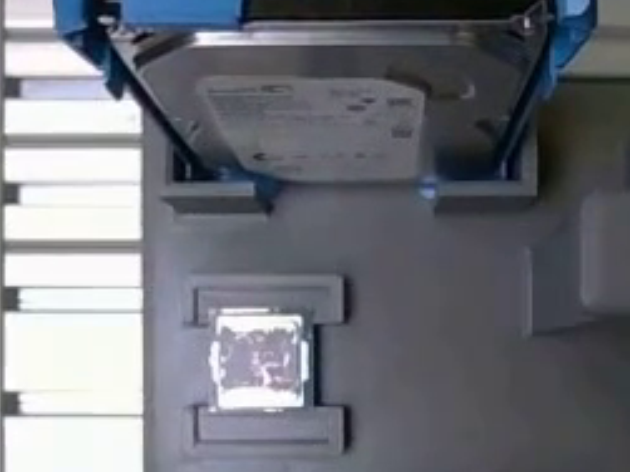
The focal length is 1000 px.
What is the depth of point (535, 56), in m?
0.233
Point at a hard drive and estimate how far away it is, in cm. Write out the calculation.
Pixel: (309, 66)
Endpoints: (97, 63), (556, 74)
Apparent span = √((556 - 97)² + (74 - 63)²) = 459 px
True span ≈ 11.0 cm
Distance from the camera = focal length · true span / apparent span = 1000 · 11.0 / 459 = 24.0 cm
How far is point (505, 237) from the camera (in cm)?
36.0
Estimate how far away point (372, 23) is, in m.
0.216
